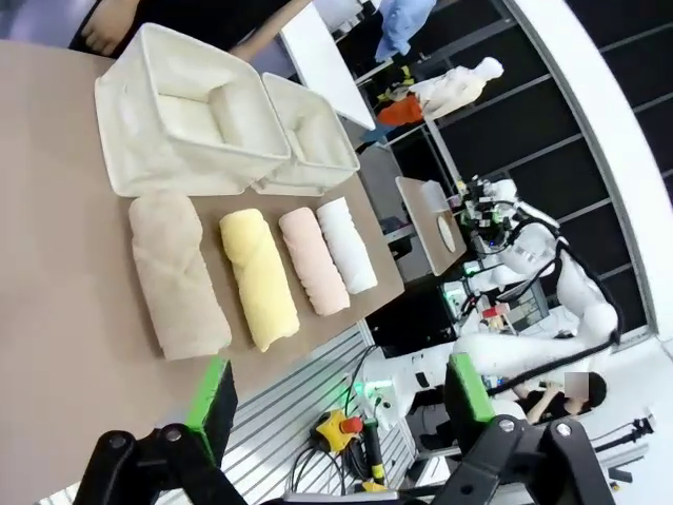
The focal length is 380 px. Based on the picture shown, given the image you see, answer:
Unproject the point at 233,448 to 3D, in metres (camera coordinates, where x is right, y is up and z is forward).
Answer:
(-0.189, -0.359, 0.621)

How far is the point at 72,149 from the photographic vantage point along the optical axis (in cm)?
41.4

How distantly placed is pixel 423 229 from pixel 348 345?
1.218 m

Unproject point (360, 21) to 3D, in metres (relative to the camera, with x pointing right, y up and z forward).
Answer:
(0.198, 1.872, 2.715)

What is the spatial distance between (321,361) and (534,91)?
4285 mm

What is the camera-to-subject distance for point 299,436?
77.0 cm

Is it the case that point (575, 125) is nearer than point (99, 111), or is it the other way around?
point (99, 111)

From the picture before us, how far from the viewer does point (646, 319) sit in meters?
3.428

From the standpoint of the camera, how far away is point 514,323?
9.150ft

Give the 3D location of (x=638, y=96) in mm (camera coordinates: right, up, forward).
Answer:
(3403, 1774, 3071)

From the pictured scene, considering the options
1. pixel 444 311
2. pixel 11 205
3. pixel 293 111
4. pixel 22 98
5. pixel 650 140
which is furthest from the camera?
pixel 650 140

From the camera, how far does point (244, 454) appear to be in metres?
0.635

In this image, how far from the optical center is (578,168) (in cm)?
370.5

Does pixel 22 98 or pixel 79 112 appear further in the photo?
pixel 79 112

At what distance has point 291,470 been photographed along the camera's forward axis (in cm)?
70.6

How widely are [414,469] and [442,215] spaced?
1.810 m

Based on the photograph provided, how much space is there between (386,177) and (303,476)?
3.925 meters

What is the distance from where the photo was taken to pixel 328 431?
789 millimetres

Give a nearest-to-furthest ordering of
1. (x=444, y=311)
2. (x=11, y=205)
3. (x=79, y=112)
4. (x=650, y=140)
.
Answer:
(x=11, y=205) < (x=79, y=112) < (x=444, y=311) < (x=650, y=140)

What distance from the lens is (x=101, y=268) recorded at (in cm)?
40.6

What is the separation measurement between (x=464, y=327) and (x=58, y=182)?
2.069 m

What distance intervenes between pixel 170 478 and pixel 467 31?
5119 mm

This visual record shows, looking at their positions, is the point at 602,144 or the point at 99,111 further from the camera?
the point at 602,144
